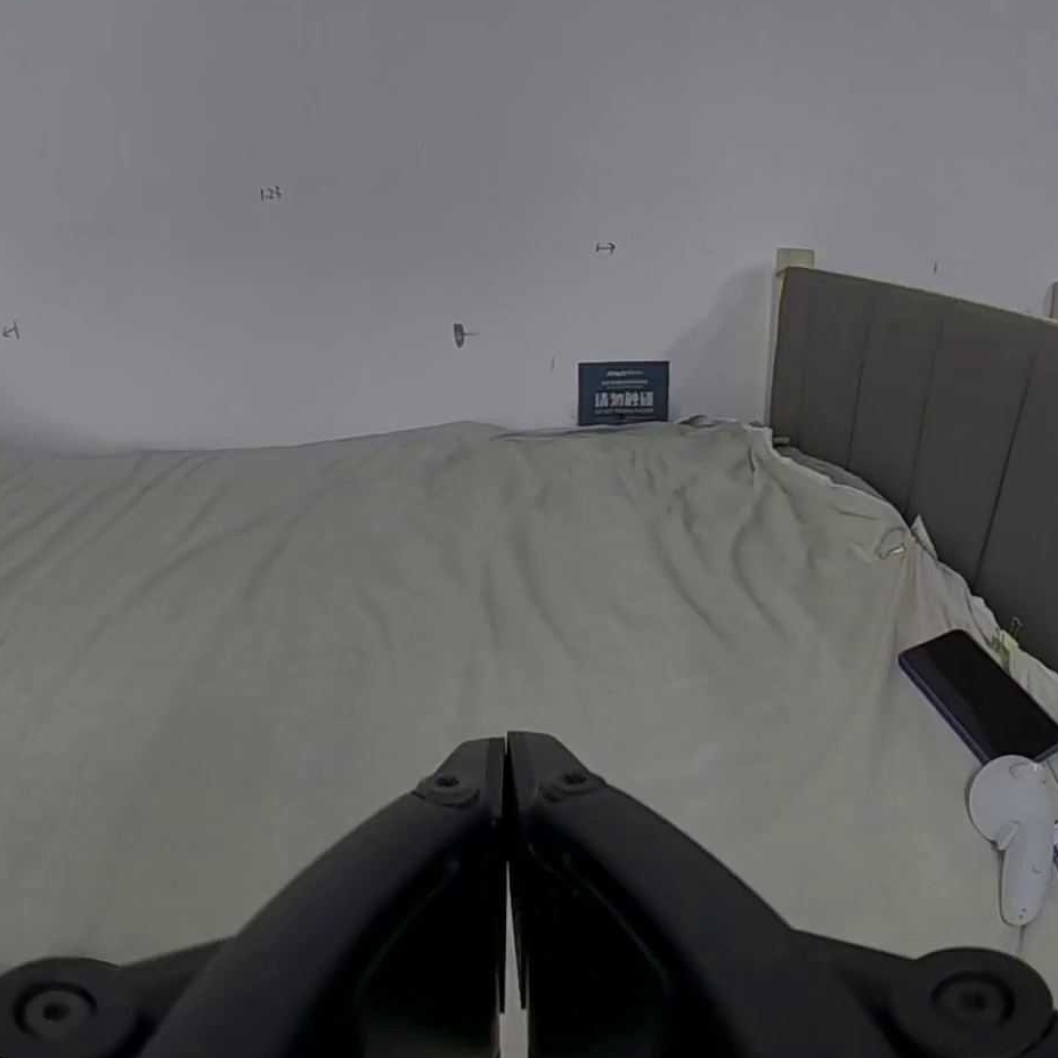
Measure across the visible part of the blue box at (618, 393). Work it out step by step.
Real span ≈ 17.6 cm
Opposite edges: (580, 394), (668, 392)
Apparent span = √((668 - 580)² + (394 - 392)²) = 88 px
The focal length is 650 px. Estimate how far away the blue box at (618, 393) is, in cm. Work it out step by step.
Distance from the camera = focal length × real span / apparent span = 650 × 17.6 / 88 = 130.0 cm
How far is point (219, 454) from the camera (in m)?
1.10
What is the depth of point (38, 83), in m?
0.93
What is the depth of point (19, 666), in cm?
50.3
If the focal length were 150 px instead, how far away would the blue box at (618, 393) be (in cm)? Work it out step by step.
Distance from the camera = focal length × real span / apparent span = 150 × 17.6 / 88 = 30.0 cm
